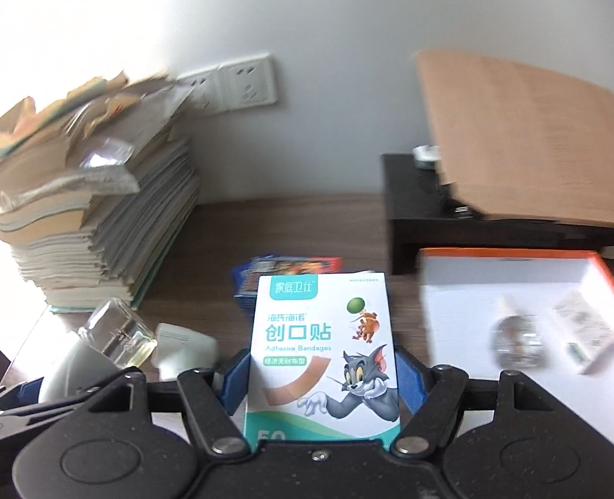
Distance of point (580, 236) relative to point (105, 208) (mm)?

552 mm.

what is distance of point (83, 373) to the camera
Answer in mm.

134 mm.

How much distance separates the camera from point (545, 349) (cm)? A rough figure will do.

23 cm.

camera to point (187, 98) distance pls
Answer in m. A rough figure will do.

0.46 m.

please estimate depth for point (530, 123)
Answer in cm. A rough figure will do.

30 cm.

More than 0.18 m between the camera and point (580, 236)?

Yes.

